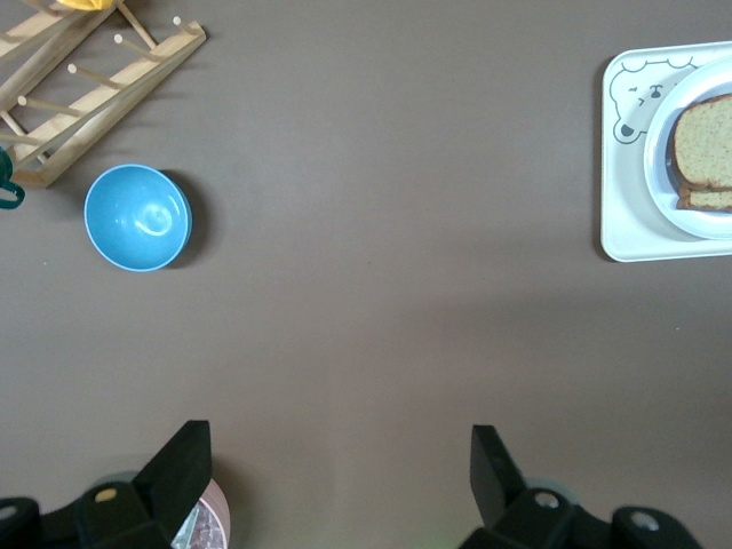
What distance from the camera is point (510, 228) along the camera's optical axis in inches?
23.50

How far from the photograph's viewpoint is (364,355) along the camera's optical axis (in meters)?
0.631

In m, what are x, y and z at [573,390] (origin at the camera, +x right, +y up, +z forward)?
(0.292, -0.159, 0.631)

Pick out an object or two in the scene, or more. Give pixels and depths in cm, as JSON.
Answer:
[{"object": "bread", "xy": [703, 143], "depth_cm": 51.8}]

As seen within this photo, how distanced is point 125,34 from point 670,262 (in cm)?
78.6

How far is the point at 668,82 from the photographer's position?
56.5 centimetres

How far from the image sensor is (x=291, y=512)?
2.213ft

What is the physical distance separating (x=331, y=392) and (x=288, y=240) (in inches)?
8.91

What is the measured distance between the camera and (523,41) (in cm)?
55.8

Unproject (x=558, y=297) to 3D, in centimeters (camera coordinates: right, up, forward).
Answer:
(26.1, -2.6, 61.1)

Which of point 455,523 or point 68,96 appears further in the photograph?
point 455,523

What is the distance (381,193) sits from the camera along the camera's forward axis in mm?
594

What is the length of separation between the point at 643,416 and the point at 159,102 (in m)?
0.802

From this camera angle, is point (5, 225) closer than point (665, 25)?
No

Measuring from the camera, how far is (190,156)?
1.943 ft

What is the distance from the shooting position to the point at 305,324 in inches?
24.63

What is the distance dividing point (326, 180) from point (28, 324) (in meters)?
0.483
